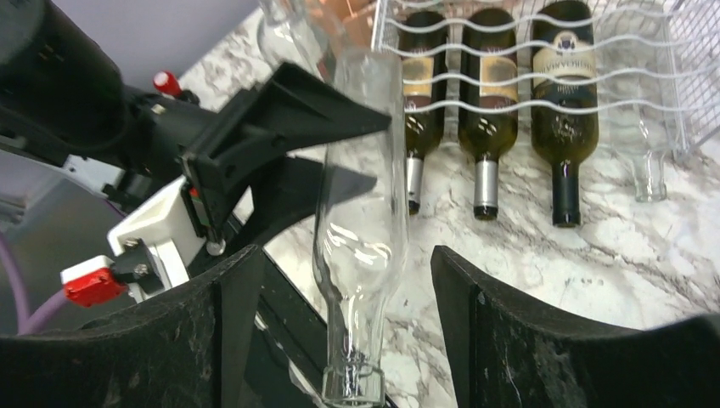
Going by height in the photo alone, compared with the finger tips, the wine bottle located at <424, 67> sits higher.
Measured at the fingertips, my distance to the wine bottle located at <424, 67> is 39.7 cm.
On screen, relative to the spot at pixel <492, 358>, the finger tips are higher.
